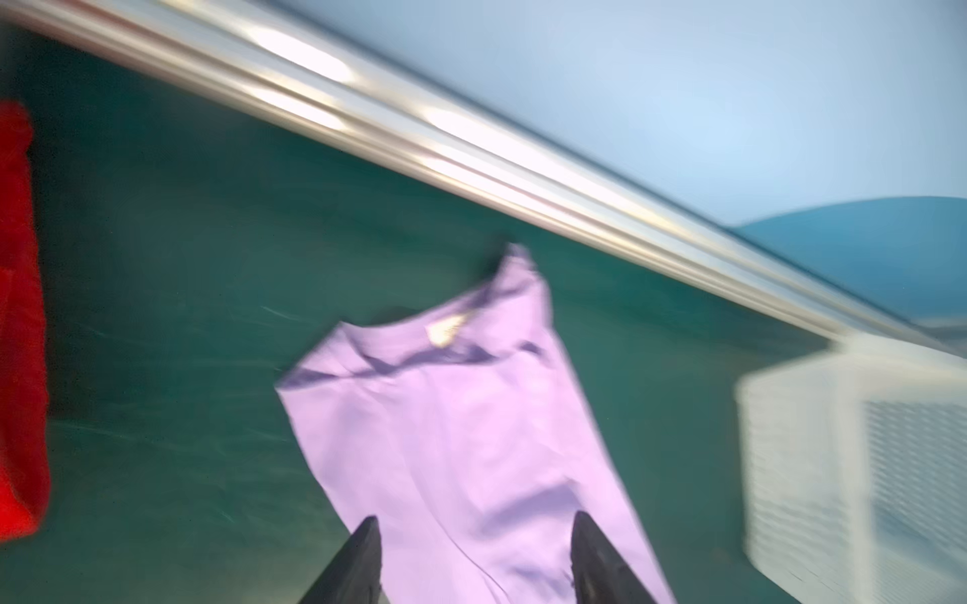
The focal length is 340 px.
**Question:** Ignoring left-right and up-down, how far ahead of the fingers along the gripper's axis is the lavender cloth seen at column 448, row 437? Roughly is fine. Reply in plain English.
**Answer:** Measured along the approach axis, the fingertips are short of the lavender cloth seen at column 448, row 437 by 12 centimetres.

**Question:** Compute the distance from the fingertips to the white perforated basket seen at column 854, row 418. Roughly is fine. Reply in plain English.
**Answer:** The distance separating the white perforated basket seen at column 854, row 418 from the fingertips is 37 centimetres.

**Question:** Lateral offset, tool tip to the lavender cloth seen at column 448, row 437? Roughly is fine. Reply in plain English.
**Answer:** Lining my fingers up with the lavender cloth seen at column 448, row 437 takes a sideways move of 2 centimetres left.

